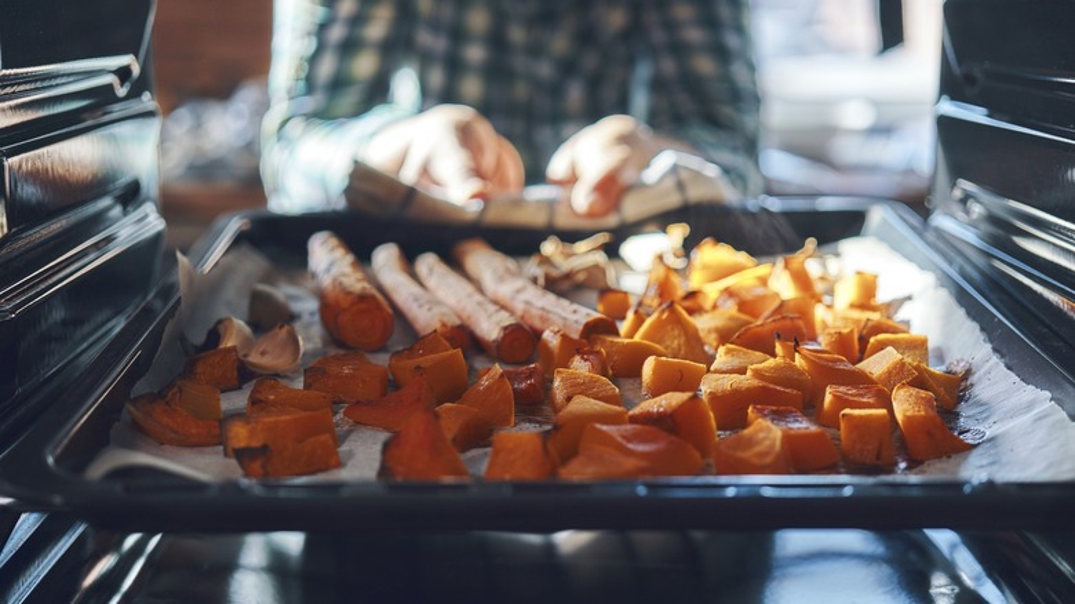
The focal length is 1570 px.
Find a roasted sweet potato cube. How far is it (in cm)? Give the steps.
Pixel: (645, 447)
Edge pixels: (583, 429), (704, 465)
Span in the image = sqrt((704 - 583)**2 + (465 - 429)**2) = 126 px
Real span ~ 4.9 cm
Distance from the camera = focal length * real span / span in the image = 1570 * 4.9 / 126 = 61.1 cm
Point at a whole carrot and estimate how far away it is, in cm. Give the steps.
Pixel: (347, 295)
Edge pixels: (314, 233), (376, 348)
Span in the image = sqrt((376 - 314)**2 + (348 - 233)**2) = 131 px
Real span ~ 6.6 cm
Distance from the camera = focal length * real span / span in the image = 1570 * 6.6 / 131 = 79.1 cm
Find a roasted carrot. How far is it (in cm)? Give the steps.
Pixel: (527, 294)
Edge pixels: (454, 250), (616, 334)
Span in the image = sqrt((616 - 454)**2 + (334 - 250)**2) = 182 px
Real span ~ 9.5 cm
Distance from the camera = focal length * real span / span in the image = 1570 * 9.5 / 182 = 82.0 cm
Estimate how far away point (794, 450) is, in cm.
63.4
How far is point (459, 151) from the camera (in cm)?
101.4
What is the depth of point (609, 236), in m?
0.95
